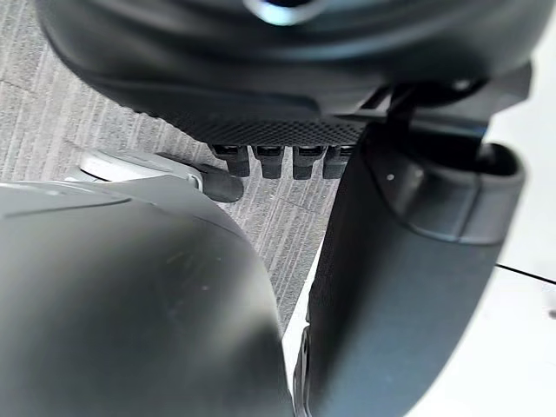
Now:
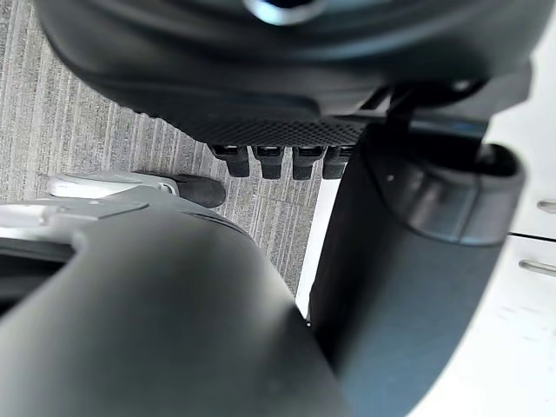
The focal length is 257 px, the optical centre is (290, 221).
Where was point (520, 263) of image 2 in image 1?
[550, 314]
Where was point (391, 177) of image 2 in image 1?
on the gripper
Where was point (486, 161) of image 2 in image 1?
on the gripper
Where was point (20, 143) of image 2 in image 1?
[52, 107]
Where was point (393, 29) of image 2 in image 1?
on the gripper
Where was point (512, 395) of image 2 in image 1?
out of view
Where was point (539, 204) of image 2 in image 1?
out of view
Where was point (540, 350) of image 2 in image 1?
out of view
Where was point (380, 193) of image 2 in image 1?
on the gripper
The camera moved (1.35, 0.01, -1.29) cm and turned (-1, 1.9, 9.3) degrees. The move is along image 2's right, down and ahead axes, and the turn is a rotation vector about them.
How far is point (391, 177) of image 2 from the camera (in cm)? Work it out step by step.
Match in image 1: it moves with the camera, so can't triangulate
Depth: about 4.1 cm
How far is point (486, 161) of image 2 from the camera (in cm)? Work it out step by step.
Match in image 1: it moves with the camera, so can't triangulate
Depth: about 4.2 cm
